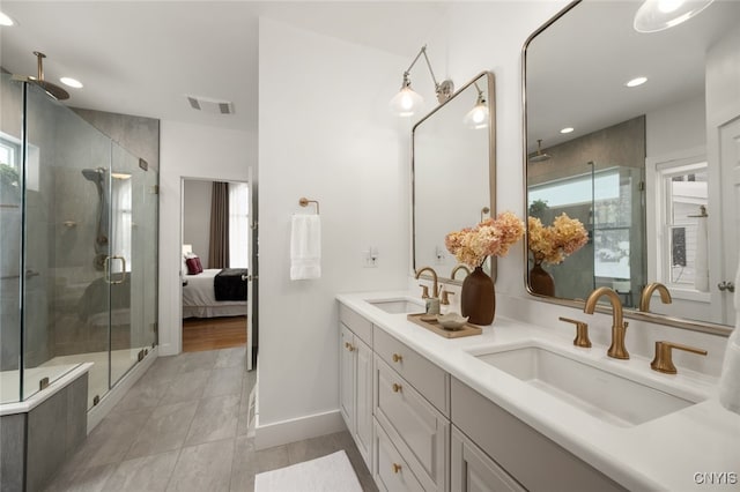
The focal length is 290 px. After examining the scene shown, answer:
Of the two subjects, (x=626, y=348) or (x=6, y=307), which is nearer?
(x=626, y=348)

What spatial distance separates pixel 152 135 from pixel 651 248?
4193mm

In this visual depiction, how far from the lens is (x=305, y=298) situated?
6.34 feet

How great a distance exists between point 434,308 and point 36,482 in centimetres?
215

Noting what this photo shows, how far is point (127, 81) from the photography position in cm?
253

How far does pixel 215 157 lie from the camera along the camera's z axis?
3.43 m

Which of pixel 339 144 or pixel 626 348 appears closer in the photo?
pixel 626 348

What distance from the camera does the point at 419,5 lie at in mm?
1756

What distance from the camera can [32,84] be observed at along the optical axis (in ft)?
5.45

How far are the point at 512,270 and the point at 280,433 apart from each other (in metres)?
1.71

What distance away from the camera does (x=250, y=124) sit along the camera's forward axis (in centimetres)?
340

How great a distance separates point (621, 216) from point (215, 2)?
236 centimetres

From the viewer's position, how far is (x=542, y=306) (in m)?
1.22

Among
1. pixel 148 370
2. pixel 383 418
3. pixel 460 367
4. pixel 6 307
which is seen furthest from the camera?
pixel 148 370

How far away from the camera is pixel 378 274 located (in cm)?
213

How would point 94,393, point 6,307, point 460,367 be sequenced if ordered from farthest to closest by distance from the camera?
point 94,393 > point 6,307 > point 460,367

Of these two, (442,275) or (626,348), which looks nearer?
(626,348)

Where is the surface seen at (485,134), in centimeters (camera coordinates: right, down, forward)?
(59, -58, 149)

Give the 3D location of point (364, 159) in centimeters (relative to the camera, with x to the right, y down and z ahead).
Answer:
(-4, -63, 210)

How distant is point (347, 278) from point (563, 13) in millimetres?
1732

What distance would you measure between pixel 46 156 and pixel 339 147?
77.5 inches

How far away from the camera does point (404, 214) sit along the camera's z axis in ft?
7.25

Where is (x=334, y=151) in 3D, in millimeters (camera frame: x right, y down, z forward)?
(-246, -657, 2006)
